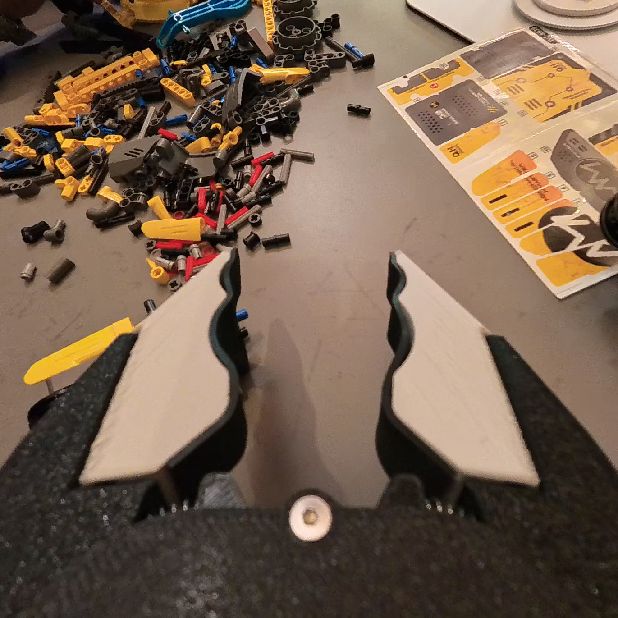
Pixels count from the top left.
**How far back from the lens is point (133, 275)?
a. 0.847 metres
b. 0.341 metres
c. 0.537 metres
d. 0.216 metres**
d.

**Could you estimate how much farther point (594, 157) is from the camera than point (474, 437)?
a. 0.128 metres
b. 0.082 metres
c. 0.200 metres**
a.

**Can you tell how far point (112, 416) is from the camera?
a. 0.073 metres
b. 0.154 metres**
a.

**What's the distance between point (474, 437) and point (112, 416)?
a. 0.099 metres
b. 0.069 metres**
b.

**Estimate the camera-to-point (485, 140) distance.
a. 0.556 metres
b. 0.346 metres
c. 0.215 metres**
c.

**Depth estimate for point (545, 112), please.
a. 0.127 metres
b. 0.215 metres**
b.

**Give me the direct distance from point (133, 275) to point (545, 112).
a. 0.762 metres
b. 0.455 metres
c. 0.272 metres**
c.

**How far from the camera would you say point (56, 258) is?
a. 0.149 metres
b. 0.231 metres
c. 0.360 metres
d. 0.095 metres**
b.

